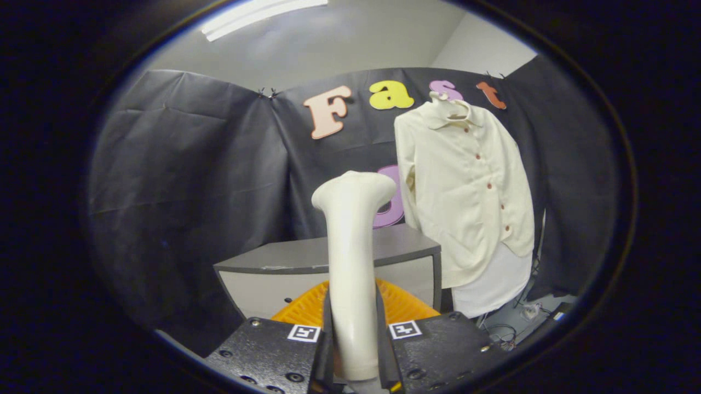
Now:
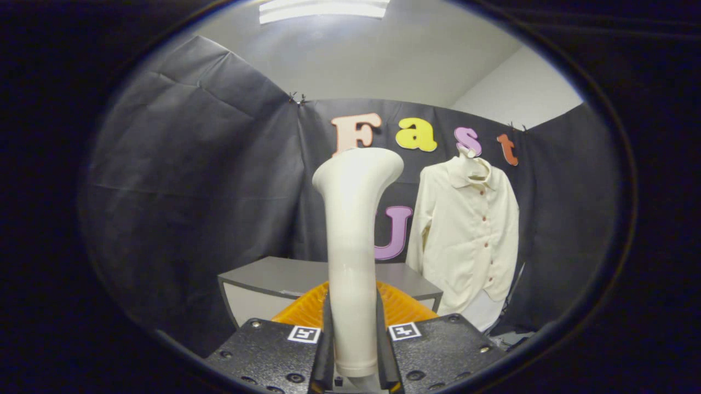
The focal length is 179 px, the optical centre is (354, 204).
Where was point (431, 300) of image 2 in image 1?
[429, 257]
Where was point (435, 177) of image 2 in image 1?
[408, 123]
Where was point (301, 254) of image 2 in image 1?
[301, 233]
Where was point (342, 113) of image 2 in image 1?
[312, 94]
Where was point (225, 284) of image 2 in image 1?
[222, 273]
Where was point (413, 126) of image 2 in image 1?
[384, 88]
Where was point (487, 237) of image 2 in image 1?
[487, 176]
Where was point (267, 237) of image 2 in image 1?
[265, 223]
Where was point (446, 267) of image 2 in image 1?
[446, 217]
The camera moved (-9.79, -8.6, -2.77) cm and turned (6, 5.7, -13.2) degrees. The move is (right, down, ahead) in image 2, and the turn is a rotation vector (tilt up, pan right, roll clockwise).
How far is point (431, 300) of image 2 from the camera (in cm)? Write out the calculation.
Same point in image 1: (429, 257)
Lens distortion: too large to triangulate
Estimated depth: about 31.5 cm
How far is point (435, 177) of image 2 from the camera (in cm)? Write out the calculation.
Same point in image 1: (408, 123)
Lens distortion: too large to triangulate
Estimated depth: about 53.7 cm
